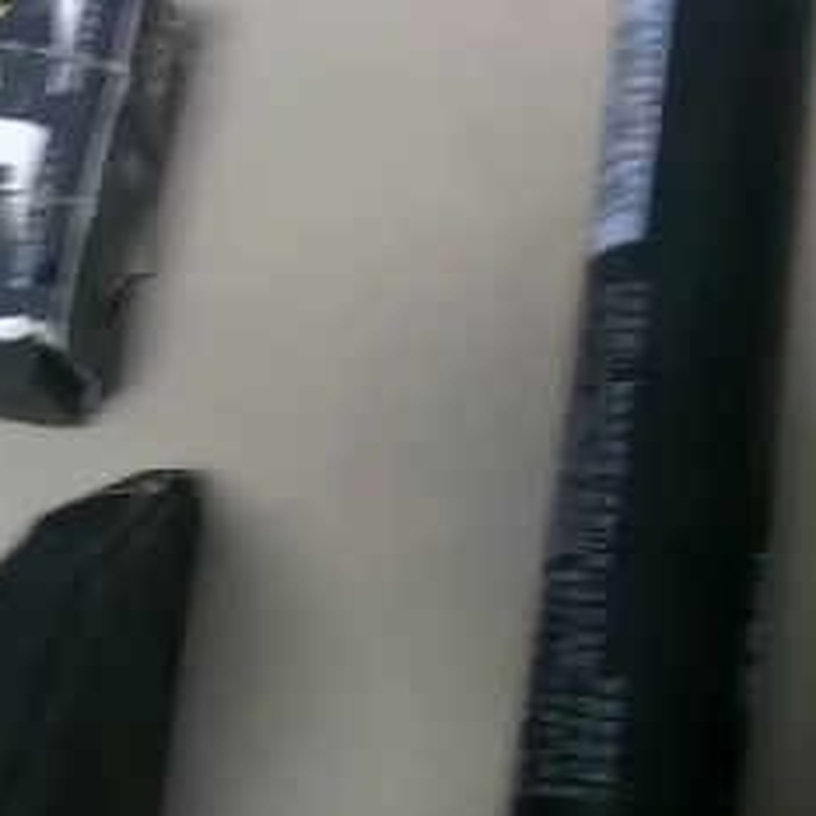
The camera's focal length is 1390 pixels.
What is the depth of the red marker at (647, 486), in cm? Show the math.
Actual size ≈ 1.7 cm
Opposite edges: (559, 479), (772, 498)
Size in pixels = √((772 − 559)² + (498 − 479)²) = 214 px
Depth = focal length × actual size / size in pixels = 1390 × 1.7 / 214 = 11.0 cm
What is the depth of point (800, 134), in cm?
12.3
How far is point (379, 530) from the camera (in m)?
0.12
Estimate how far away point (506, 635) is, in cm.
11.7
